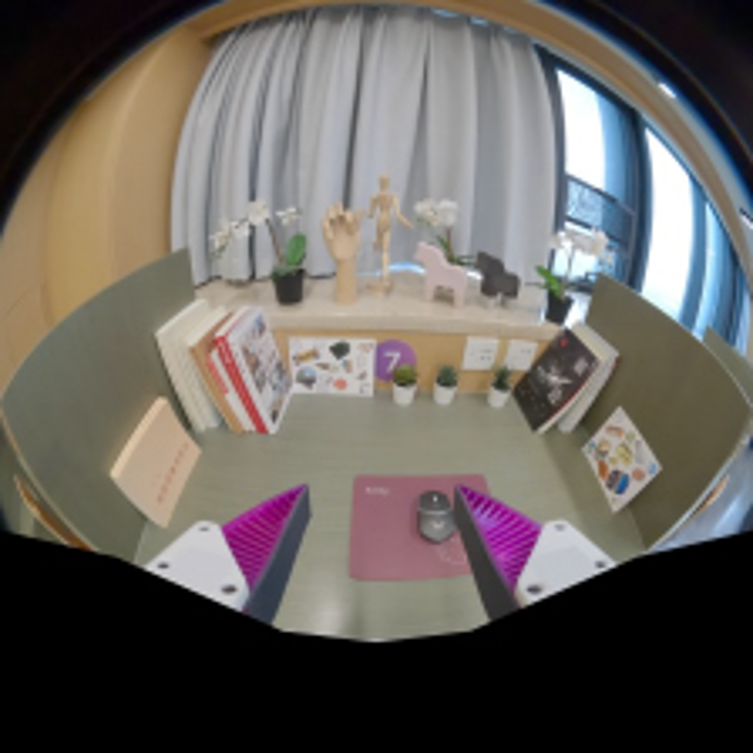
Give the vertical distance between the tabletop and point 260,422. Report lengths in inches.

1.4

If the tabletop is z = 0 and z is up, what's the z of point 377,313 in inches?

8.3

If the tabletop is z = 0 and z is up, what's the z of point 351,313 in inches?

8.3

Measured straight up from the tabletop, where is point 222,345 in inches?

8.9

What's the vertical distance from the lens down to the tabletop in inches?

18.6

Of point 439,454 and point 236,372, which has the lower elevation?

point 439,454

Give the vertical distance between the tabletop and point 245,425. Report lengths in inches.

1.0

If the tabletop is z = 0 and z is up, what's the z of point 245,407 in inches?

3.0

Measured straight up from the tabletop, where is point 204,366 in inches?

7.2

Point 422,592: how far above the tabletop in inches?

0.0

